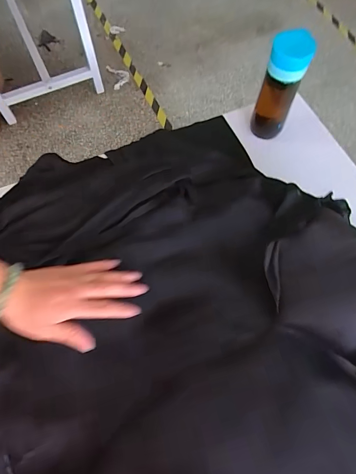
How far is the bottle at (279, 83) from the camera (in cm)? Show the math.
Endpoints: (301, 28), (258, 137)
True size ≈ 21.7 cm
Apparent size = √((301 - 258)² + (137 - 28)²) = 117 px
Focal length ≈ 330 px
Depth = focal length · true size / apparent size = 330 · 21.7 / 117 = 61.2 cm
